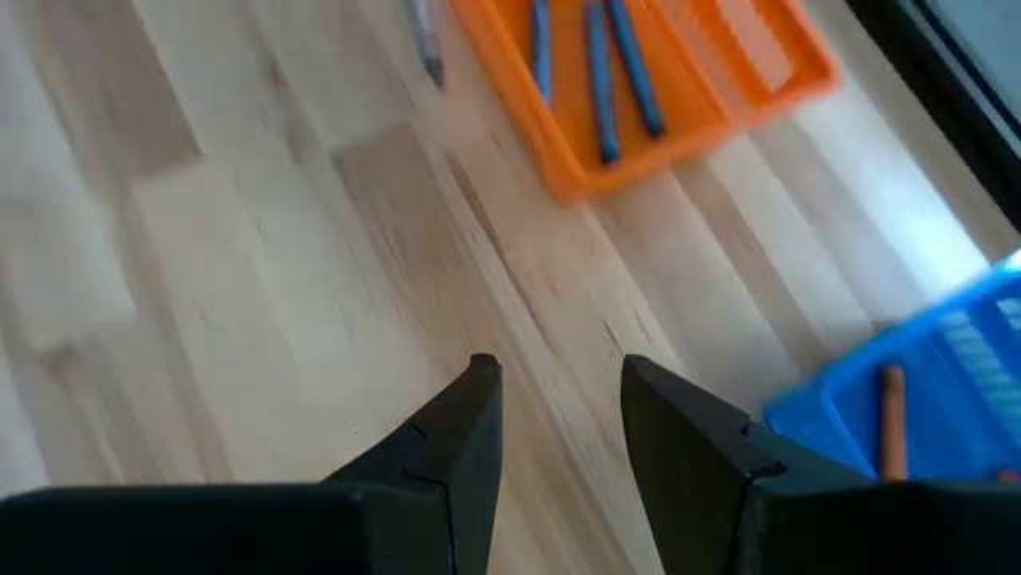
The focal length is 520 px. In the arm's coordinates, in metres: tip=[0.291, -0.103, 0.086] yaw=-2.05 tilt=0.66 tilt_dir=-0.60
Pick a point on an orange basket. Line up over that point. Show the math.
Orange basket: at (678, 67)
Going straight down, the gripper lands at: (526, 406)
Offset right in the picture ≈ 0.072 m
Offset up in the picture ≈ 0.156 m
Picture right, in the arm's axes = (cos(yaw), sin(yaw)) = (cos(-2.05), sin(-2.05)) = (-0.461, -0.887)
Picture up, in the arm's axes = (-sin(yaw), cos(yaw)) = (0.887, -0.461)
Move = offset right × picture right + offset up × picture up = 0.072 × (-0.461, -0.887) + 0.156 × (0.887, -0.461) = (0.105, -0.136) m
New position = tip + move = (0.291, -0.103) + (0.105, -0.136) = (0.396, -0.239) m
Length of the move = √(0.105² + (-0.136)²) = 0.172 m
Lined up before moving (within 0.02 m)? 0.172 ≥ 0.02, so no
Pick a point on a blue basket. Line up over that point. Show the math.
Blue basket: at (924, 398)
Going straight down, the gripper lands at: (526, 406)
Offset right in the picture ≈ 0.172 m
Offset up in the picture ≈ 0.004 m
Picture right, in the arm's axes = (cos(yaw), sin(yaw)) = (cos(-2.05), sin(-2.05)) = (-0.461, -0.887)
Picture up, in the arm's axes = (-sin(yaw), cos(yaw)) = (0.887, -0.461)
Move = offset right × picture right + offset up × picture up = 0.172 × (-0.461, -0.887) + 0.004 × (0.887, -0.461) = (-0.076, -0.154) m
New position = tip + move = (0.291, -0.103) + (-0.076, -0.154) = (0.215, -0.257) m
Length of the move = √((-0.076)² + (-0.154)²) = 0.172 m
Lined up before moving (within 0.02 m)? 0.172 ≥ 0.02, so no
